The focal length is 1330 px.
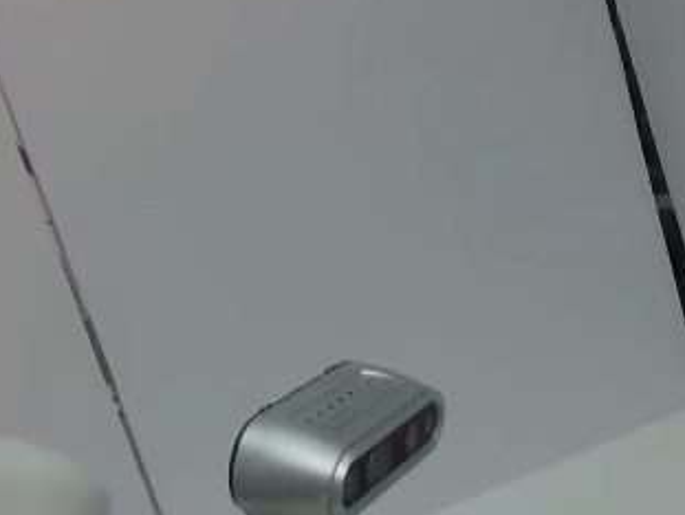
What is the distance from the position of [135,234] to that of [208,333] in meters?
0.08

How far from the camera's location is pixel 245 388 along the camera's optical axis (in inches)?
34.23

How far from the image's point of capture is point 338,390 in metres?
0.49

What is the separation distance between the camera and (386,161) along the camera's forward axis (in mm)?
886

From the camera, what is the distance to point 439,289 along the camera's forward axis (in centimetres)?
90.5

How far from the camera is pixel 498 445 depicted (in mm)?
930

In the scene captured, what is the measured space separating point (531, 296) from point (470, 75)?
158 millimetres

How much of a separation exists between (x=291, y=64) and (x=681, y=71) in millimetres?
265

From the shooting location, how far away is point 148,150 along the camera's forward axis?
838mm

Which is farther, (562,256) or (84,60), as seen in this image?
(562,256)

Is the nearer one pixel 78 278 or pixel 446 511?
pixel 78 278

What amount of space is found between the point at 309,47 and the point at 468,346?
228mm

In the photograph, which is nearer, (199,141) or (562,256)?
(199,141)

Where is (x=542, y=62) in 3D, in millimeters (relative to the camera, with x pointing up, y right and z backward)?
(132, 137, -914)

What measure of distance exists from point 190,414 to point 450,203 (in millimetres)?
224

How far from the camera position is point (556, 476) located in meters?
0.92

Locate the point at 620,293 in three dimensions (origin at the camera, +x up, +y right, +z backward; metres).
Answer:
(-0.026, 0.199, -0.950)

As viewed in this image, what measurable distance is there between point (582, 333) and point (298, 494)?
0.53 meters

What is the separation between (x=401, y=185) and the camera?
2.923 ft

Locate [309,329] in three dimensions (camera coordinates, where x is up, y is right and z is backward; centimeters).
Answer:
(-4.7, -2.2, -87.9)

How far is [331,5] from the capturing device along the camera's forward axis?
866 mm
